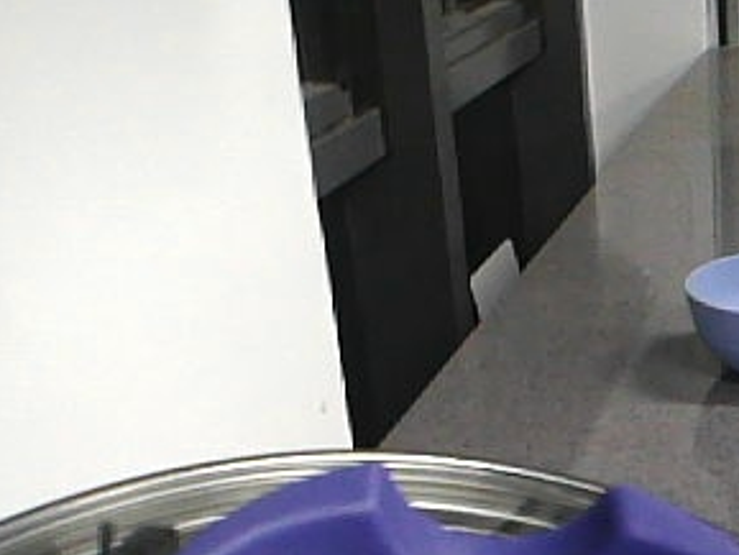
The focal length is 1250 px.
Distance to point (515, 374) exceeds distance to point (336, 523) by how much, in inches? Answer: ~37.1 inches.
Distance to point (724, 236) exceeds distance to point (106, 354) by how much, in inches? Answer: ~26.9 inches.
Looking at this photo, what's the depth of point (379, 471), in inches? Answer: ~4.0 inches.
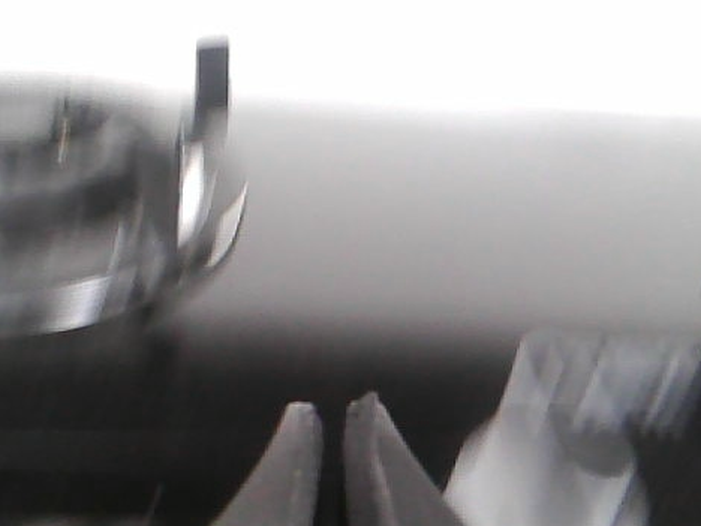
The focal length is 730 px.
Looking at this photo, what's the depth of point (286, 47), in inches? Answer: ~23.1 inches.
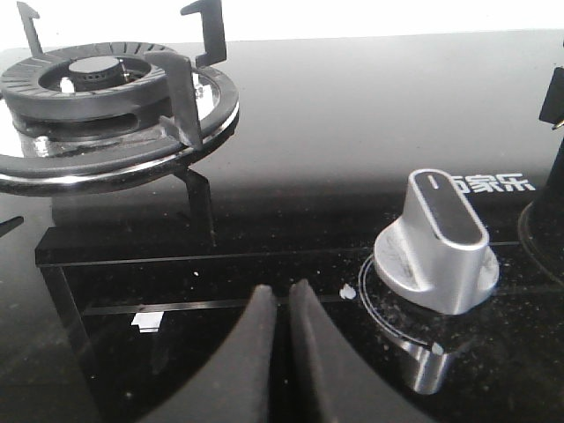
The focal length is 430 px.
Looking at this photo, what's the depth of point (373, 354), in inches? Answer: ~5.9 inches.
